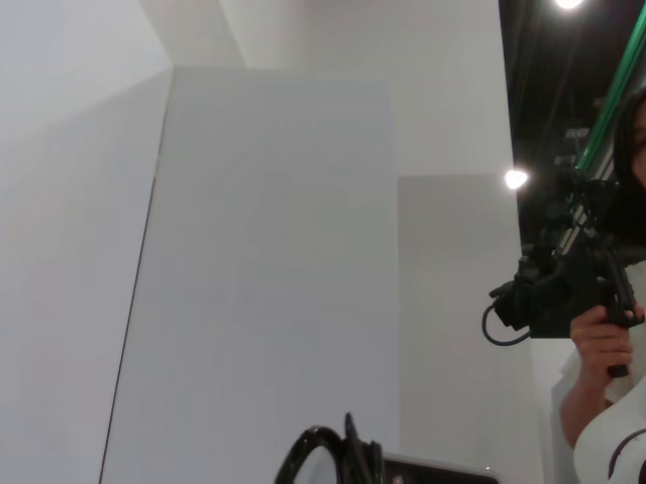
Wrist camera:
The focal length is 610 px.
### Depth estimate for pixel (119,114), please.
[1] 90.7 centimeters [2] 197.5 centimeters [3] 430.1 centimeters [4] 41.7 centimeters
[1] 90.7 centimeters

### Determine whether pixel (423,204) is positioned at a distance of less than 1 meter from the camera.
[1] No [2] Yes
[1] No

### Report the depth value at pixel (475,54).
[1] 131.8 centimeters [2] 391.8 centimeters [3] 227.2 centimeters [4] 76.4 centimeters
[3] 227.2 centimeters

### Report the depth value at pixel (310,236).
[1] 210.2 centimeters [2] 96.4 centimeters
[2] 96.4 centimeters

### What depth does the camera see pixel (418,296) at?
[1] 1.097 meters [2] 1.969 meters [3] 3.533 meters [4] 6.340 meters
[2] 1.969 meters

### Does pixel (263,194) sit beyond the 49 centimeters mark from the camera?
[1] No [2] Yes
[2] Yes

